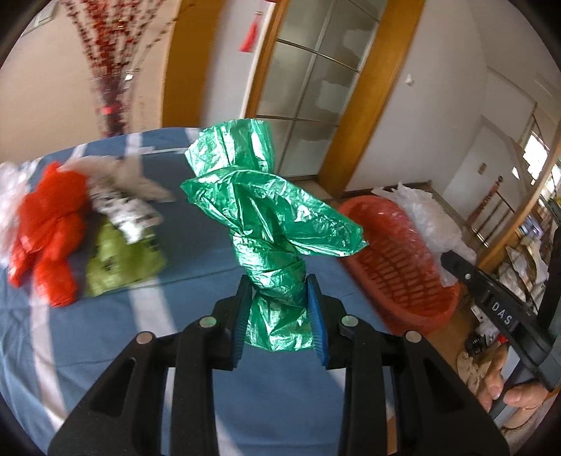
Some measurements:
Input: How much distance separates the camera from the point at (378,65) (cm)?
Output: The depth is 107.4 cm.
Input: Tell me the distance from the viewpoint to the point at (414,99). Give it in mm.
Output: It's about 1316 mm away.
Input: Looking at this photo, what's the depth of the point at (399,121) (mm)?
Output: The point at (399,121) sits about 1448 mm away.
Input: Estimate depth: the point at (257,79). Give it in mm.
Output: It's roughly 731 mm from the lens.
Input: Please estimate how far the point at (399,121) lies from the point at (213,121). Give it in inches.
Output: Around 59.7 in.
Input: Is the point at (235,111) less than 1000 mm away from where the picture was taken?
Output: Yes.
